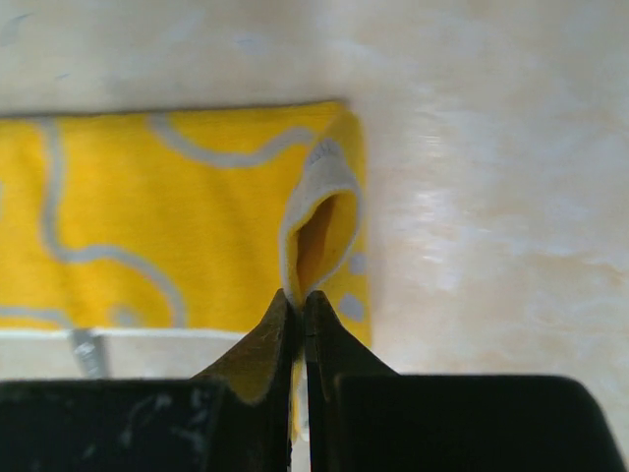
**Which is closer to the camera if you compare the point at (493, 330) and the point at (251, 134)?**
Closer: the point at (251, 134)

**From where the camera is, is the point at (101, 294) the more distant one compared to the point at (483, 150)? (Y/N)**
Y

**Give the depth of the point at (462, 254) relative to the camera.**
Estimated at 220 mm.

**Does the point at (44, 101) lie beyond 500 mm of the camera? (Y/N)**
N

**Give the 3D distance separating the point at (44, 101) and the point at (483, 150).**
Looks like 212 mm.

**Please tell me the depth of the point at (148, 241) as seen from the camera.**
220 mm, roughly.

